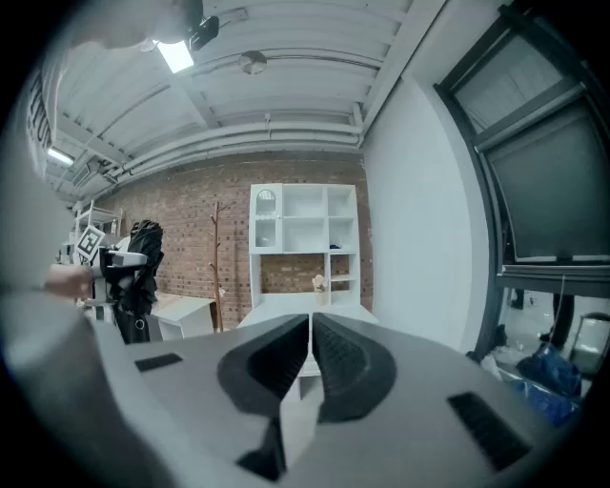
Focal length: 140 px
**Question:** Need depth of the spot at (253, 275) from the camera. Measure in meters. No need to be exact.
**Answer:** 1.23 m

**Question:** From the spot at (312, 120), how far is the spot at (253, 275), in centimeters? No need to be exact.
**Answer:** 192 cm

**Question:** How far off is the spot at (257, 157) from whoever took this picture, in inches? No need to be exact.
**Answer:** 62 in

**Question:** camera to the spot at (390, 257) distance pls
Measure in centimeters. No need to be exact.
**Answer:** 129 cm

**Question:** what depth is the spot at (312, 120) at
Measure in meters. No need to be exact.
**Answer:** 1.47 m

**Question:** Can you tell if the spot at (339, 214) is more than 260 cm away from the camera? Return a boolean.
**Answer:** false

